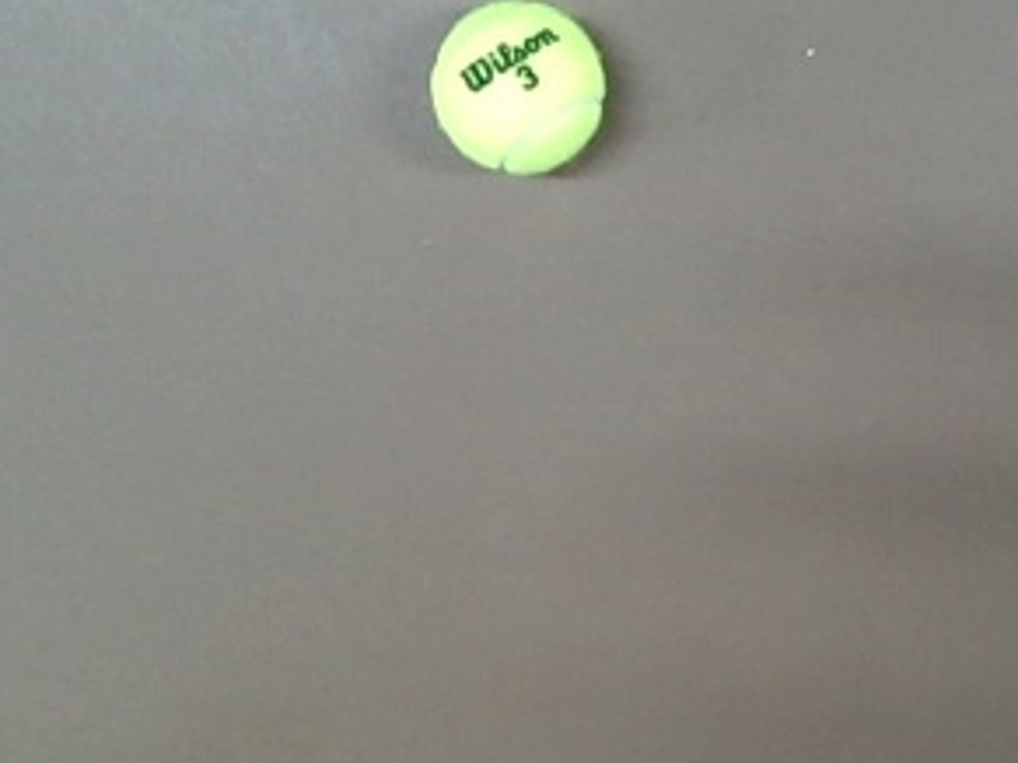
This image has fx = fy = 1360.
- breadth of the Wilson tennis ball: 7 centimeters
- depth of the Wilson tennis ball: 52 centimeters
